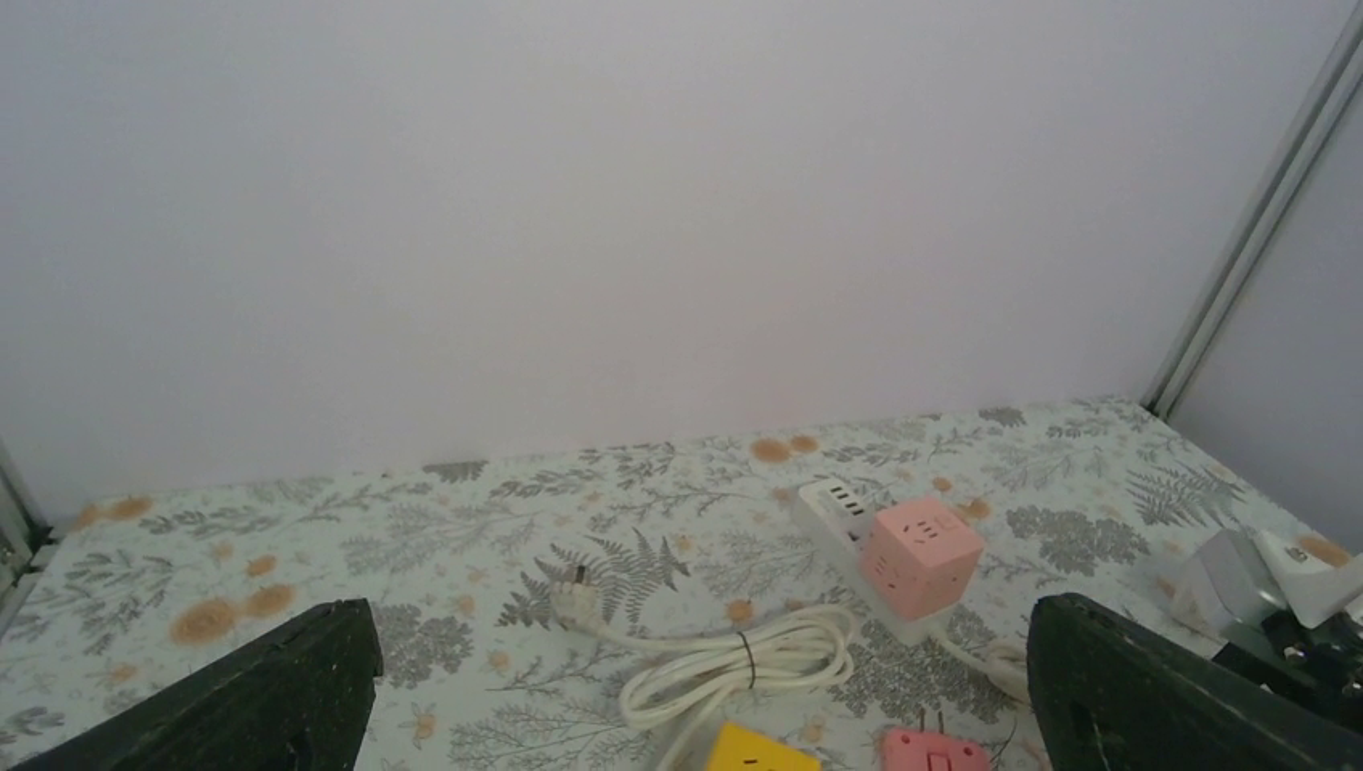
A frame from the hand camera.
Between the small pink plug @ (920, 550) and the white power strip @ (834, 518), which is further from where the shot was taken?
The white power strip
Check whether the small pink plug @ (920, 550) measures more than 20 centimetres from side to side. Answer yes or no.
No
